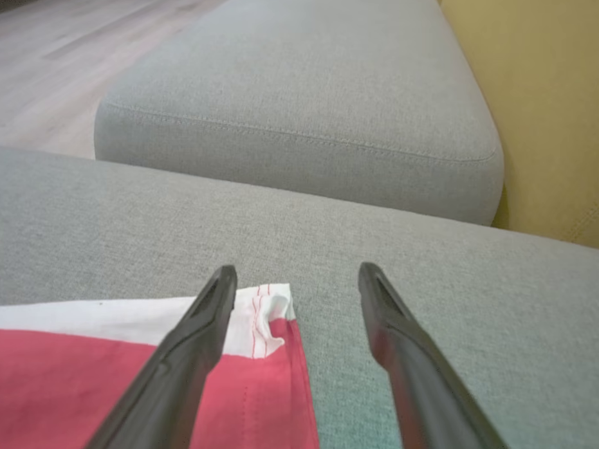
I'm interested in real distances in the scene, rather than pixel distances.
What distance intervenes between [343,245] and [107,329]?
0.141 m

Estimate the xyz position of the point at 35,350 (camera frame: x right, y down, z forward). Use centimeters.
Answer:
(-11.5, 5.4, 12.8)

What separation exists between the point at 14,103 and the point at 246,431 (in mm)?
1490

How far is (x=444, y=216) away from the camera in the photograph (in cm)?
40.3

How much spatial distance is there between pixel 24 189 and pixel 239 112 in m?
0.245

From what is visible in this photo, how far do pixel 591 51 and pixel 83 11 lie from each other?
249.9 cm

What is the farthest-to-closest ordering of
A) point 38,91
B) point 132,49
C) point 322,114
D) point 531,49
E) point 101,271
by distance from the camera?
point 132,49, point 38,91, point 531,49, point 322,114, point 101,271

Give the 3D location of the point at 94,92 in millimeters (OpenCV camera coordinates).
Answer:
(-760, -490, 1178)

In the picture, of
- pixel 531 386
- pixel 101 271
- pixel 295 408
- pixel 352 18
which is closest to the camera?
pixel 295 408

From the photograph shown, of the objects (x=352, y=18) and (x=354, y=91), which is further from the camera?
(x=352, y=18)

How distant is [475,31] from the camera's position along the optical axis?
708 millimetres

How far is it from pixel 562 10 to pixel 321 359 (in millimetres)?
535

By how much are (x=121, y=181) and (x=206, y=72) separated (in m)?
0.263

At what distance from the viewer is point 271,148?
1.302 ft

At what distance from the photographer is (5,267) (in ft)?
0.549

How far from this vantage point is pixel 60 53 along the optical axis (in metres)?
1.434

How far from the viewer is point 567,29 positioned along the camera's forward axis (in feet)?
1.289

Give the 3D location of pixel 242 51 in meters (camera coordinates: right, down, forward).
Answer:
(-0.086, -0.259, 0.489)

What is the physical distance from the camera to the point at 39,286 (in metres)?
0.160

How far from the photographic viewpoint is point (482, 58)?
625 millimetres

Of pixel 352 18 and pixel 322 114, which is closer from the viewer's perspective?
pixel 322 114

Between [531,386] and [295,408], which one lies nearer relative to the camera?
[295,408]

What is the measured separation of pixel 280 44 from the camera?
19.96 inches
